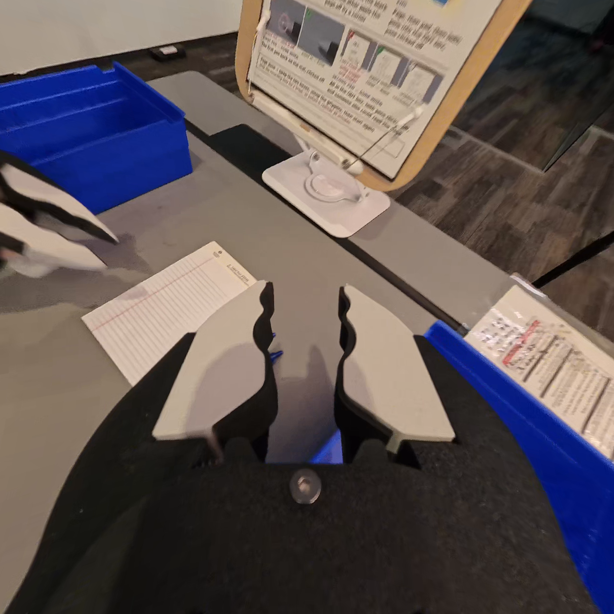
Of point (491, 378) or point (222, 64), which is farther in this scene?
point (222, 64)

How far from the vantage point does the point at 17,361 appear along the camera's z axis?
0.302 meters

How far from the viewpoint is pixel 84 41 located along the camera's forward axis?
1.948 metres

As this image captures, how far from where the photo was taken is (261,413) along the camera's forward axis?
7.0cm

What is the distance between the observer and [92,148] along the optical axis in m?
0.350

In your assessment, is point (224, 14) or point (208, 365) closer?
point (208, 365)

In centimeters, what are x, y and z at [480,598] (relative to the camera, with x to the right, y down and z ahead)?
(2.5, 4.2, 3.7)

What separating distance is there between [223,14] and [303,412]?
3735mm

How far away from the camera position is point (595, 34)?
3744 millimetres

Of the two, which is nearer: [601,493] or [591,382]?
[601,493]

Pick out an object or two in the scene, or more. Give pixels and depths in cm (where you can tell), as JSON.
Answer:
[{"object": "blue bin", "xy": [99, 133]}, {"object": "instruction board", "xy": [348, 82], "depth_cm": 30.6}]

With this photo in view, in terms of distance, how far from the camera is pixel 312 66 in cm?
32.5

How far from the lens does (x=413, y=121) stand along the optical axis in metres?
0.281

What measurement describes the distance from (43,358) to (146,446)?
37.3 cm

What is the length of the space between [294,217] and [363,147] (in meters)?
0.177

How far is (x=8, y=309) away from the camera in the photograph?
329mm

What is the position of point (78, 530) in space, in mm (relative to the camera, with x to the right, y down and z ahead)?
(-40, 40, 46)
